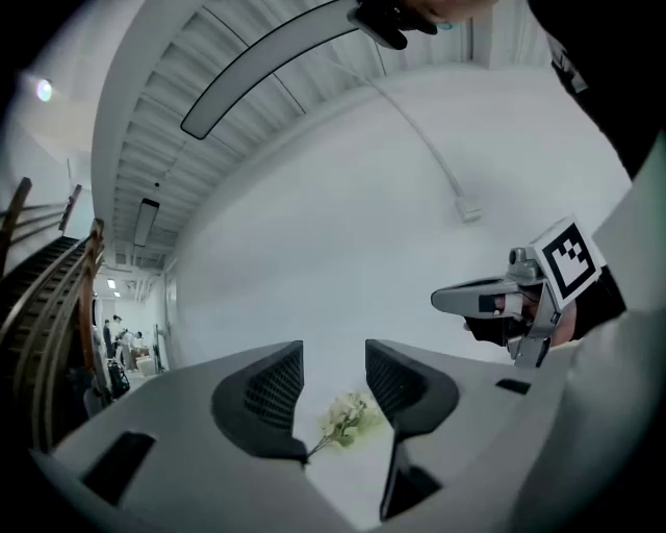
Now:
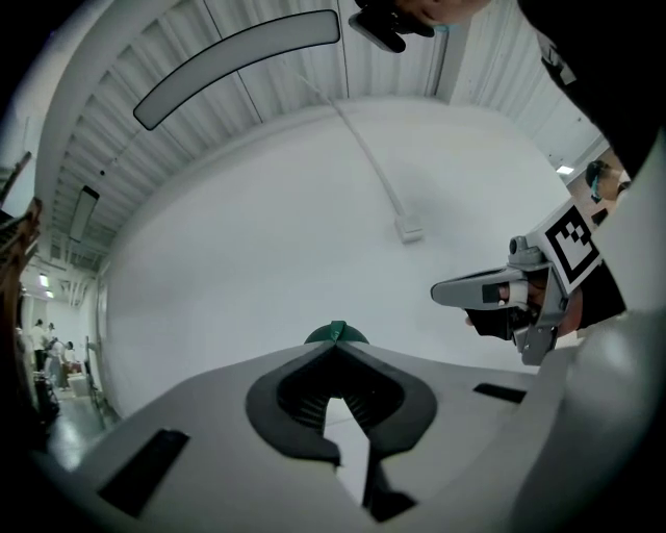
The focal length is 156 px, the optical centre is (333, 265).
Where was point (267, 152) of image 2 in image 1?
[320, 143]
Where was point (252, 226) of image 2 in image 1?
[321, 214]
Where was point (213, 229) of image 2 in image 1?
[283, 220]
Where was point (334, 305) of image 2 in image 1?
[403, 280]
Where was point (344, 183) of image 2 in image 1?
[403, 167]
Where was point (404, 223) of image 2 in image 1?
[464, 203]
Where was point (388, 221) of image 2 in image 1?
[448, 201]
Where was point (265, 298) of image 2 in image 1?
[341, 276]
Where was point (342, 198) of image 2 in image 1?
[403, 181]
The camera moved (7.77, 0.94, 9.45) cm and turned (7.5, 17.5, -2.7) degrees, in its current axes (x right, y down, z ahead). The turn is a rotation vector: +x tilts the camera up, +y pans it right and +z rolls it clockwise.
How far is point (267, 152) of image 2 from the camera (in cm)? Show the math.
Match in image 1: (320, 143)
Lens distortion: too large to triangulate
Depth by eye ≈ 77.8 cm
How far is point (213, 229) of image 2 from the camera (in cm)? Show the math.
Match in image 1: (283, 220)
Lens distortion: too large to triangulate
Depth by eye ≈ 67.8 cm
